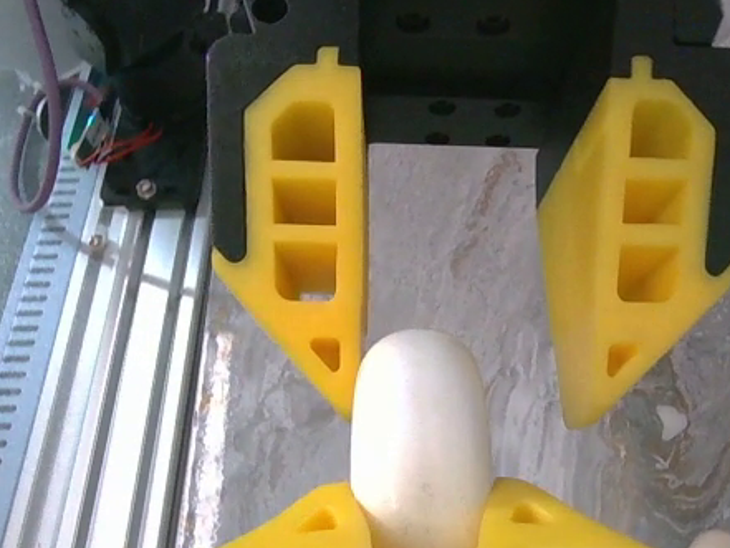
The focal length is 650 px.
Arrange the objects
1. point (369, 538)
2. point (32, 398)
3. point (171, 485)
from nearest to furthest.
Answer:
point (369, 538), point (171, 485), point (32, 398)

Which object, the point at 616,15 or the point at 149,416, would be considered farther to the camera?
the point at 149,416

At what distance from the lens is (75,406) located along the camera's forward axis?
419mm

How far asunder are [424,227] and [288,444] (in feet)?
0.570

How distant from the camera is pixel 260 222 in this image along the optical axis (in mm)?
121

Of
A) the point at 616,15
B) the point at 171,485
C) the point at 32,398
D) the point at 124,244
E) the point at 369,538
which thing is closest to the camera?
the point at 369,538

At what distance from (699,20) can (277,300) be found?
3.67 inches

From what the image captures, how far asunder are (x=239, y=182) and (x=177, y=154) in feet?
1.302

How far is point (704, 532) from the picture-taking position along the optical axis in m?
0.346

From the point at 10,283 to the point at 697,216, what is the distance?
46.9 cm

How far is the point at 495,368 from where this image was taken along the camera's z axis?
40.3 cm

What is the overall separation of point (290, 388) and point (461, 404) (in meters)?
0.329

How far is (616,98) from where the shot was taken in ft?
0.372

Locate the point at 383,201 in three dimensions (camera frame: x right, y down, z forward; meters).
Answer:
(0.014, -0.053, 0.471)

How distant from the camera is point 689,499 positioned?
0.355m

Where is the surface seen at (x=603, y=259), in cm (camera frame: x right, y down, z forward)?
(4.2, -0.3, 11.2)

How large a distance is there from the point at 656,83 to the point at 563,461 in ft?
1.000

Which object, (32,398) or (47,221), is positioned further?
(47,221)

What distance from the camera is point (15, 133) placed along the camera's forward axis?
20.96 inches

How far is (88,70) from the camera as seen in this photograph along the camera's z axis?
1.830ft

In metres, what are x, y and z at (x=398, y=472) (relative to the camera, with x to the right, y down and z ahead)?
(0.004, 0.026, 0.084)

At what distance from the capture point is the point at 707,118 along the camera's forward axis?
0.111m

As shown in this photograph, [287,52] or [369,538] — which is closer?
[369,538]
